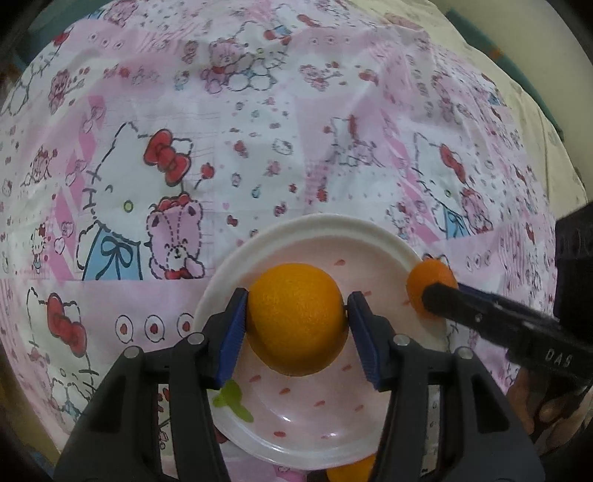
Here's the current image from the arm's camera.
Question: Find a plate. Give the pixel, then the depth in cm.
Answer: <315, 230>, 16.5 centimetres

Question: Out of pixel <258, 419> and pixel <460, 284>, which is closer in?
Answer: pixel <258, 419>

